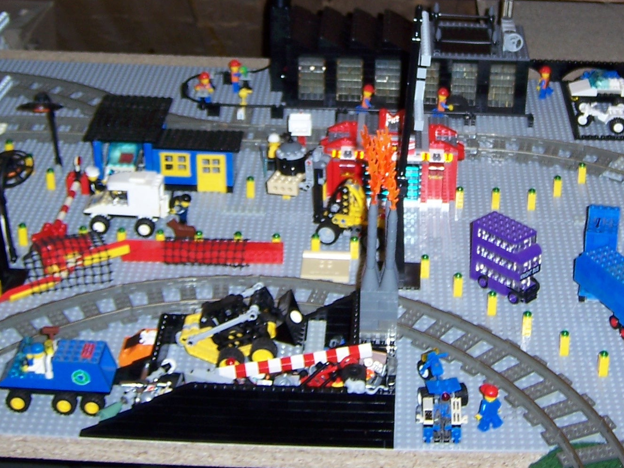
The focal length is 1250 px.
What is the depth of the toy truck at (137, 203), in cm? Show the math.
Endpoints: (83, 211), (185, 218)
True size ≈ 11.0 cm
Size in pixels = √((185 - 83)² + (218 - 211)²) = 102 px
Distance = focal length × true size / size in pixels = 1250 × 11.0 / 102 = 134.8 cm
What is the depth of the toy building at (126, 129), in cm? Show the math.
Endpoints: (141, 96), (100, 178)
True size ≈ 10.7 cm
Size in pixels = √((141 - 100)² + (178 - 96)²) = 92 px
Distance = focal length × true size / size in pixels = 1250 × 10.7 / 92 = 145.4 cm
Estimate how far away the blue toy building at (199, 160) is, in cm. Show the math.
Endpoints: (143, 145), (240, 148)
True size ≈ 10.9 cm
Size in pixels = √((240 - 143)² + (148 - 145)²) = 97 px
Distance = focal length × true size / size in pixels = 1250 × 10.9 / 97 = 140.5 cm
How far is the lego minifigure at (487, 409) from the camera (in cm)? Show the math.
Endpoints: (485, 381), (490, 429)
True size ≈ 4.1 cm
Size in pixels = √((490 - 485)² + (429 - 381)²) = 48 px
Distance = focal length × true size / size in pixels = 1250 × 4.1 / 48 = 106.8 cm
